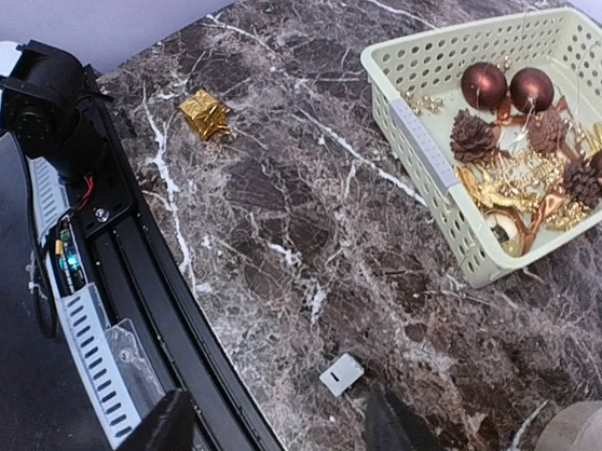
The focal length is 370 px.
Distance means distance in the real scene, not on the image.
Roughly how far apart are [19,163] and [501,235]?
550 mm

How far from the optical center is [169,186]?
1.122 ft

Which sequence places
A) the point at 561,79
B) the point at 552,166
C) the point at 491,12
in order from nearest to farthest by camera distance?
the point at 552,166, the point at 561,79, the point at 491,12

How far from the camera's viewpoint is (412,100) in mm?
341

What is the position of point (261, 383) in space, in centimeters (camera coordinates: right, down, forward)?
(-2.8, 11.7, 25.6)

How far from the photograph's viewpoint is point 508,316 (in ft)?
0.84

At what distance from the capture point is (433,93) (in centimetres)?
34.7

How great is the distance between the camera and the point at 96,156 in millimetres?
345

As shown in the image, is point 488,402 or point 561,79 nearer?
point 488,402

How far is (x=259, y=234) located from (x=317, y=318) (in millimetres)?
87

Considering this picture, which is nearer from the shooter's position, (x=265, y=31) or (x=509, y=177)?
(x=509, y=177)

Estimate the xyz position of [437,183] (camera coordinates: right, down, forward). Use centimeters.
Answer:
(8.9, -2.7, 22.9)

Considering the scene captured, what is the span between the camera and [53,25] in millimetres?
377

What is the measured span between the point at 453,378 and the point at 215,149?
0.969 ft

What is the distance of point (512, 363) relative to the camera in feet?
0.78

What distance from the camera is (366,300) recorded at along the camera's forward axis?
0.903ft

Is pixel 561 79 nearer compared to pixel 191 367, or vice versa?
pixel 191 367

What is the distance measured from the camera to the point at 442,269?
0.28m

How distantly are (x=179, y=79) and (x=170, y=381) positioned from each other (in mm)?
342

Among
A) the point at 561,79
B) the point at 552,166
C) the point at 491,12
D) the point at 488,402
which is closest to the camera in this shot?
the point at 488,402

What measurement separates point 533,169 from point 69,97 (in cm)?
42.9

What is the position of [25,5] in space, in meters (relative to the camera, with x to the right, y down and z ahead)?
(-0.357, -0.290, 0.329)

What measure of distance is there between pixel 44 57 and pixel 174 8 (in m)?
0.29
